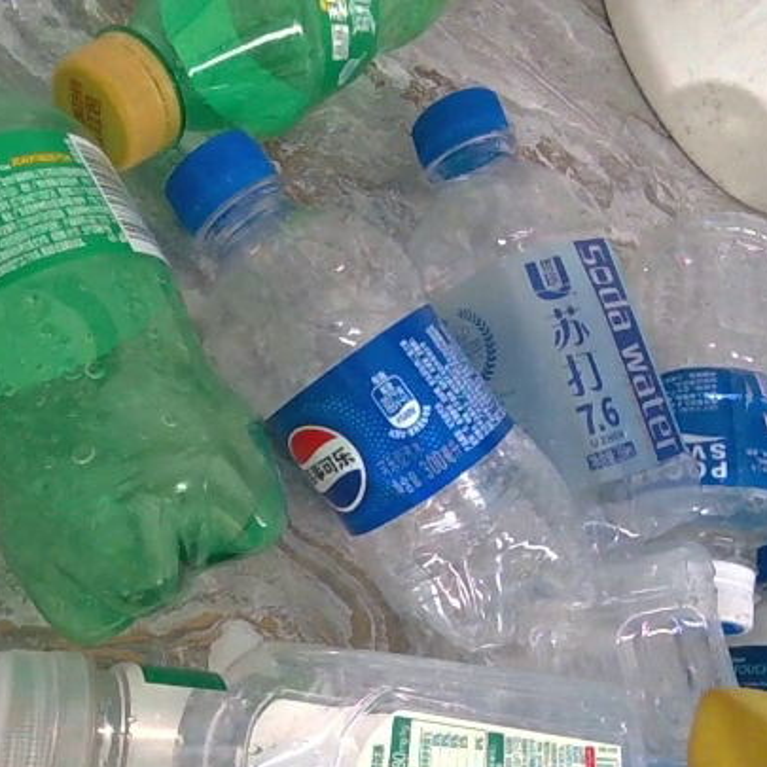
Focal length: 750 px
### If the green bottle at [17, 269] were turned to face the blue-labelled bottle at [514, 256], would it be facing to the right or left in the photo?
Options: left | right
right

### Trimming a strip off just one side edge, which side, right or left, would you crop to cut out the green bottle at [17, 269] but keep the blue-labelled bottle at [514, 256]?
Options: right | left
left

